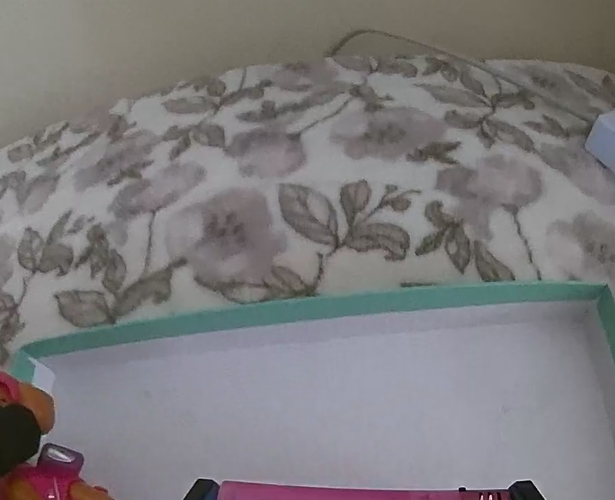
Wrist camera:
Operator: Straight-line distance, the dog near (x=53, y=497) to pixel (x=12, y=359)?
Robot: 15.3 centimeters
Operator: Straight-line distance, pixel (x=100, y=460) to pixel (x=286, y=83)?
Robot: 29.9 centimeters
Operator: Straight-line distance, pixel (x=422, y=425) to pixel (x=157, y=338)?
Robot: 12.4 centimeters
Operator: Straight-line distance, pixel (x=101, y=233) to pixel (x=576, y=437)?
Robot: 29.4 centimeters
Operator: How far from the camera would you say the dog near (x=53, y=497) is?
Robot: 10.8 centimeters
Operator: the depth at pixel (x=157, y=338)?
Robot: 18.8 centimeters
